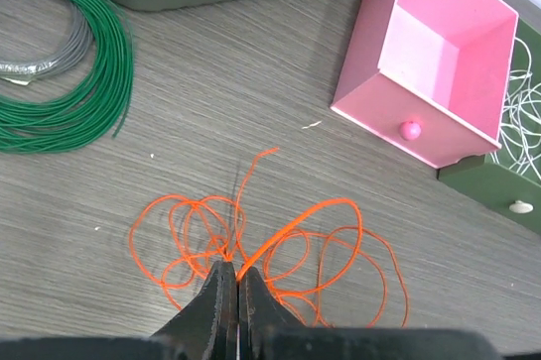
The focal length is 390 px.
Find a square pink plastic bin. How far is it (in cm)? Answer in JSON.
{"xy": [424, 78], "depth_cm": 44.0}
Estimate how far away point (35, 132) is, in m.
0.277
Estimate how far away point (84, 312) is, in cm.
28.0
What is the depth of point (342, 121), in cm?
39.2
